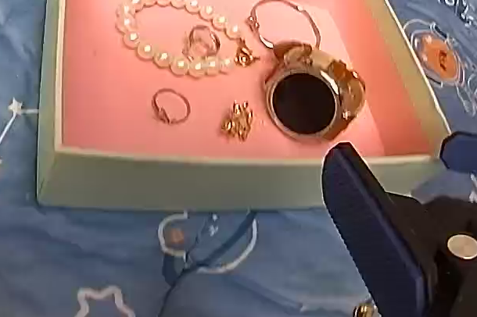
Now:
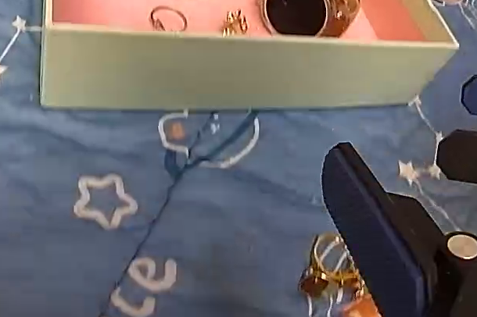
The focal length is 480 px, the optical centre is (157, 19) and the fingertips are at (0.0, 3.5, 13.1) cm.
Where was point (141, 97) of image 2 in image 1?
[143, 203]
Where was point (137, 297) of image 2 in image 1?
out of view
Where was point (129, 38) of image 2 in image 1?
[132, 160]
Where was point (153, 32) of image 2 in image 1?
[157, 145]
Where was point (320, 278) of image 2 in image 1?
out of view
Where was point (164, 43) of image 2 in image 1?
[167, 165]
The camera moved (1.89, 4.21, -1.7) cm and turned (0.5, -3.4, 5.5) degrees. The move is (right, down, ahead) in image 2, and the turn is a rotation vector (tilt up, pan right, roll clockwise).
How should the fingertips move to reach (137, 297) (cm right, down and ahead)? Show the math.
In image 1: out of view, so can't triangulate
Estimated depth: about 14.5 cm
Right of the camera: about -0.7 cm
Down from the camera: about 9.5 cm
Offset = (right, down, depth) - fingertips = (-0.7, 9.5, 14.5) - (0.0, 3.5, 13.1) = (-0.7, 6.0, 1.4) cm
Would the fingertips close on that exact spot? no
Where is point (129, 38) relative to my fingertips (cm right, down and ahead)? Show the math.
In image 1: (132, 160)
Lens distortion: small
With the camera's turn undone = (132, 160) rotated by (-0.5, 3.4, -5.5) degrees = (174, 165)
Shift in y = 165 - 38 = 127 px
Pixels from centre = 165 - 19 = 146 px
Depth = (focal length * move down - pixels from centre * move ahead) / shift = (480 * 4.21 - 146 * (-1.7)) / 127 = (2020.8 - (-248.2)) / 127 = 2269 / 127 = 17.9 cm
Right of the camera = (x - centre x) * depth / focal length = (129 - 157) * 17.9 / 480 = -1.0 cm
Down from the camera = (y - centre y) * depth / focal length = (38 - 19) * 17.9 / 480 = 0.7 cm
Offset = (right, down, depth) - fingertips = (-1.0, 0.7, 17.9) - (0.0, 3.5, 13.1) = (-1.0, -2.8, 4.8) cm
Would the fingertips close on that exact spot? no
